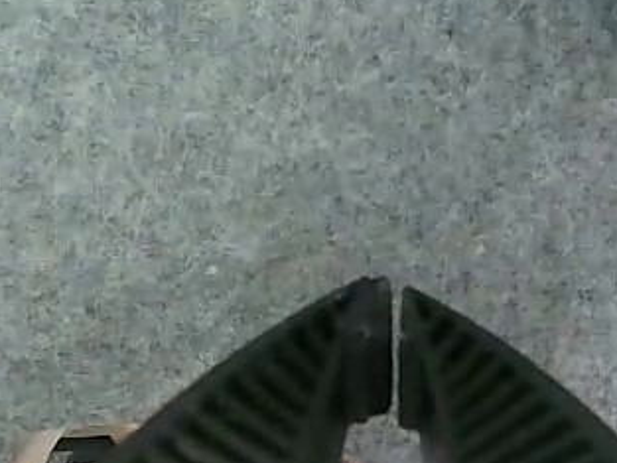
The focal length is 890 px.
Find the real distance, not the image one, between the spot at (292,410) and the spot at (16,109). Give it in millimetres. Answer: About 153 millimetres apart.
What distance is the spot at (36,286) from the camera at in millimetres? Answer: The spot at (36,286) sits about 247 millimetres away.
Compute the depth of the spot at (314,0) in camera coordinates. Give it in millimetres. Answer: Its depth is about 221 millimetres.
What's the camera's distance to the spot at (292,410) in millimetres? Answer: It's roughly 107 millimetres from the lens.
Estimate how far from the lens the spot at (529,213) is. Give it in millimetres. Answer: 234 millimetres or so.
Depth reading at the spot at (474,117) in millimetres? Answer: Approximately 227 millimetres.
Calculate the distance from the spot at (314,0) to the spot at (365,268). Give it in millimetres. Answer: It's about 72 millimetres.
